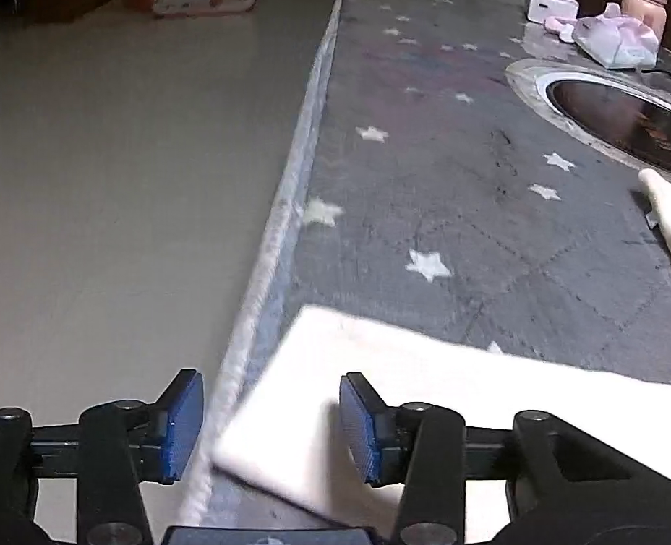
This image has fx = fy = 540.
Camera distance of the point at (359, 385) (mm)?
about 130mm
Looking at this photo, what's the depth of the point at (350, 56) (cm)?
about 51.0cm
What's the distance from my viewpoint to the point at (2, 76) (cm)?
about 215.1cm
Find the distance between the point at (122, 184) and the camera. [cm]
about 151.0cm
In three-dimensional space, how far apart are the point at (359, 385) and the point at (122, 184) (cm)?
about 154.9cm
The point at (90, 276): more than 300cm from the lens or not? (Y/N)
N
